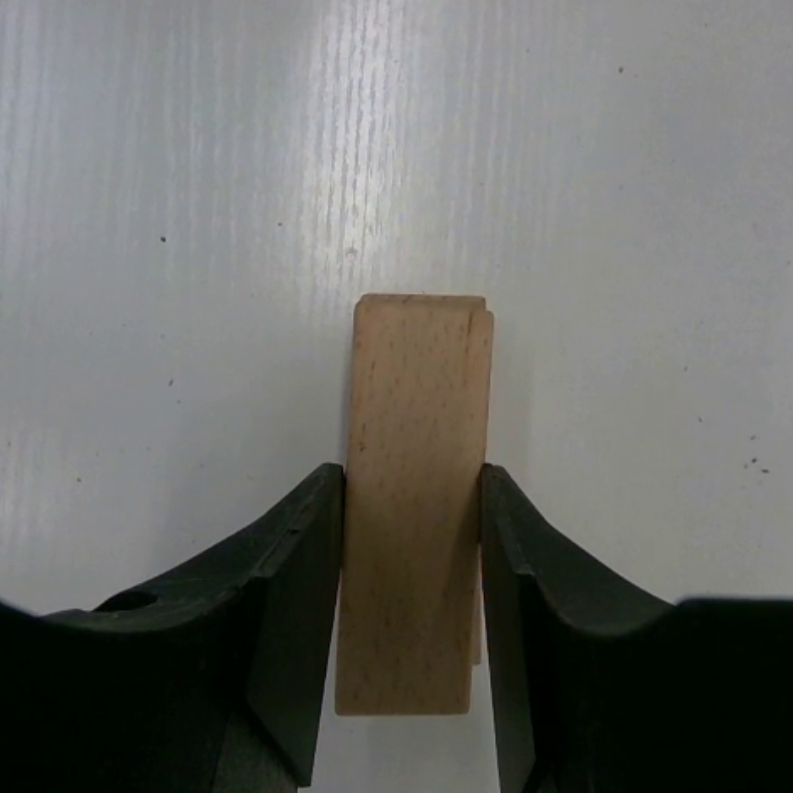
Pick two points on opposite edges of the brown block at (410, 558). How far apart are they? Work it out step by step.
Real span ~ 9.1 cm
Opposite edges: (402, 712), (425, 297)
Span in the image = sqrt((425 - 402)**2 + (712 - 297)**2) = 416 px
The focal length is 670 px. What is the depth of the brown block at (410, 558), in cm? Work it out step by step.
Distance from the camera = focal length * real span / span in the image = 670 * 9.1 / 416 = 14.7 cm
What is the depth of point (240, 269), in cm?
17.6
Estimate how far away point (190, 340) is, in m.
0.176
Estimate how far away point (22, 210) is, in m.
0.167
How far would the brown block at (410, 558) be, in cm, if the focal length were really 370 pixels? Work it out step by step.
Distance from the camera = focal length * real span / span in the image = 370 * 9.1 / 416 = 8.1 cm
